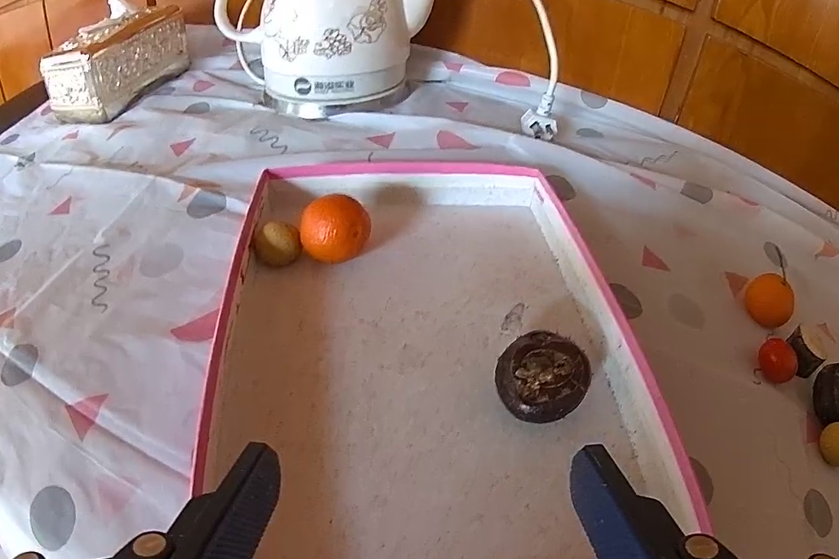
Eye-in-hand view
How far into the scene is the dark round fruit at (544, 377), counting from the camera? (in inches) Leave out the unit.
7.6
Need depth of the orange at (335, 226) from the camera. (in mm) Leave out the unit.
238
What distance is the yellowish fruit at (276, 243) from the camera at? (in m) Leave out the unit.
0.243
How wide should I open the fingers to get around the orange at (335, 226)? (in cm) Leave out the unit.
3.8
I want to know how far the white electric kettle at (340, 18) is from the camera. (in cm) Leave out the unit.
33.6
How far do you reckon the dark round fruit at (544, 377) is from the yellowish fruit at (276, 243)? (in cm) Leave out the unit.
15.4
